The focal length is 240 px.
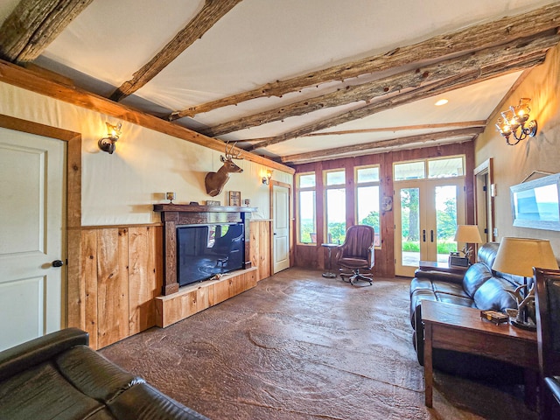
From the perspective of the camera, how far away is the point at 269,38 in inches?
75.8

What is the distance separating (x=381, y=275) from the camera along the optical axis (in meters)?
5.45

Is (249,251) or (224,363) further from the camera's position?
(249,251)

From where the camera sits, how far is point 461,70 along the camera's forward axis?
2326mm

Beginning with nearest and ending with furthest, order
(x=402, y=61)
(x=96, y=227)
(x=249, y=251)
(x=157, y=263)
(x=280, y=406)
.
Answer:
(x=280, y=406) < (x=402, y=61) < (x=96, y=227) < (x=157, y=263) < (x=249, y=251)

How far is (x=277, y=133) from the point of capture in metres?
4.31

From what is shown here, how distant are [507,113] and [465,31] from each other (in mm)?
1747

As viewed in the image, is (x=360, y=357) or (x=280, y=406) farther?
(x=360, y=357)

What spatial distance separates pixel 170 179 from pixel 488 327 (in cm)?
358

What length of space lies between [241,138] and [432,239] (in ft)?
14.2

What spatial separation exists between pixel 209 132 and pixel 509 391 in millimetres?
4430

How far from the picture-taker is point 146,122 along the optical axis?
9.92 ft

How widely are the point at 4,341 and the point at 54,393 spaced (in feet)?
5.54

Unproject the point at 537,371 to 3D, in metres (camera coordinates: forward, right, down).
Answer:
(1.58, 1.67, 1.05)

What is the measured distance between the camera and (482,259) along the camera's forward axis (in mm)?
3072

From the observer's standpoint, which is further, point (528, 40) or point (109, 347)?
point (109, 347)

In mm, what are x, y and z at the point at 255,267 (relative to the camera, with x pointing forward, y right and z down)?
(4797, -473, 1126)

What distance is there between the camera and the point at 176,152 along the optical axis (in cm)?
343

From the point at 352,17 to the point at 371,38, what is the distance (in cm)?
32

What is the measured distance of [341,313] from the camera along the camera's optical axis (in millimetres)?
3369

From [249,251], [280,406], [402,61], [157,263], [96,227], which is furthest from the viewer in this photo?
[249,251]

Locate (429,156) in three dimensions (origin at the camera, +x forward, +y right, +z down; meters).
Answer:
(5.06, 3.09, -1.12)

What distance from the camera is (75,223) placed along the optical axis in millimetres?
2377
